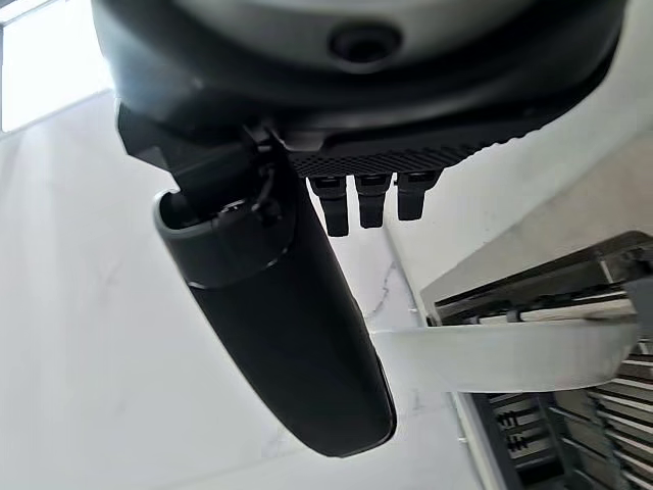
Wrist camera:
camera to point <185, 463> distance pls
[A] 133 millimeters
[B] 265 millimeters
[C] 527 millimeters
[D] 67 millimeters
C
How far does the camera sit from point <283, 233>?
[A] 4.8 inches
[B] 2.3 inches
B
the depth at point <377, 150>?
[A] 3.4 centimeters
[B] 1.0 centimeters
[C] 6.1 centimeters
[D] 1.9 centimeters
C
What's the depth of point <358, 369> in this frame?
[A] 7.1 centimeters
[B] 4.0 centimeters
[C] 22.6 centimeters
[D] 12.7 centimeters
A
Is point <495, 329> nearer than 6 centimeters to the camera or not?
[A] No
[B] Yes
A
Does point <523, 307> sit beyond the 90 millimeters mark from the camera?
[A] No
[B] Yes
B
